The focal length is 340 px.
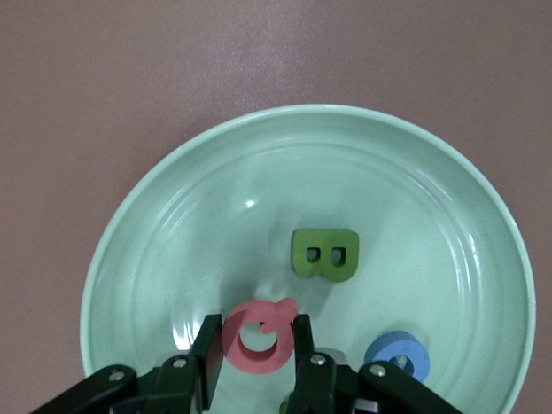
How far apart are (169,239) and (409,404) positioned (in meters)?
0.115

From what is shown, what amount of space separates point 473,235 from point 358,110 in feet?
0.267

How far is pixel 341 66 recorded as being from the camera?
0.513 feet

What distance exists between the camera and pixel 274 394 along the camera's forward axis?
0.176m

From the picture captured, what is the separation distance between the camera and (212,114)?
15.7 centimetres

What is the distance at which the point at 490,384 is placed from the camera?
16.2 cm

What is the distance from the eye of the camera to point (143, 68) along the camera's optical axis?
0.502 feet

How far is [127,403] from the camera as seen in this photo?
10.4 cm

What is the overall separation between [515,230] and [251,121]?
0.119m

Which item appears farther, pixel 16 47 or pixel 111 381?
pixel 16 47

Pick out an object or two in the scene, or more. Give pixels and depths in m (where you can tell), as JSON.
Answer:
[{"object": "pale green plate", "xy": [171, 223], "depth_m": 0.156}, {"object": "blue letter", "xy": [399, 355], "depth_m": 0.172}, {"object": "pink ring-shaped letter", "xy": [245, 349]}]

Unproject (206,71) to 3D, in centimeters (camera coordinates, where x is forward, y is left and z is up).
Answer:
(15.4, 3.1, 6.1)

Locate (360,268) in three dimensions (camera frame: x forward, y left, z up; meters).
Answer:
(0.168, -0.041, -0.030)

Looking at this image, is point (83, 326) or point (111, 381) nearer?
point (111, 381)

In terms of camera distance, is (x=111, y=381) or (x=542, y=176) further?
(x=542, y=176)

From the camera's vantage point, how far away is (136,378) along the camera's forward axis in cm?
11.1

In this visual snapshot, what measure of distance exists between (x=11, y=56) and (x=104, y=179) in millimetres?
65

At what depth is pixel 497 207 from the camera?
142mm
